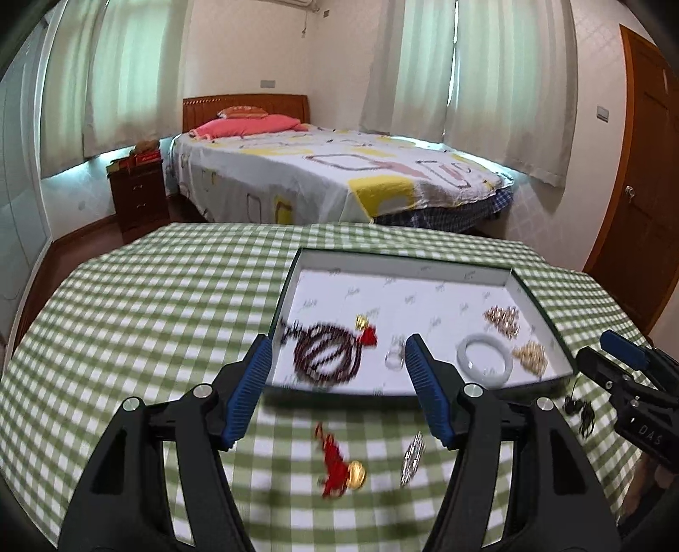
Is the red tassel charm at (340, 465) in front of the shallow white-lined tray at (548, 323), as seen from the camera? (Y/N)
Y.
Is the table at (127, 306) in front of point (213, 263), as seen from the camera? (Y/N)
Y.
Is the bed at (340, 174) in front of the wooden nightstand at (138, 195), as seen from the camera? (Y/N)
Y.
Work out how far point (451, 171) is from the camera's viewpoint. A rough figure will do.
Roughly 105 cm from the viewpoint.
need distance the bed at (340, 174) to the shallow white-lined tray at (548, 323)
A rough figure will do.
Best guess: 51 cm.
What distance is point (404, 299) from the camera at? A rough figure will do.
I'd estimate 32 cm.
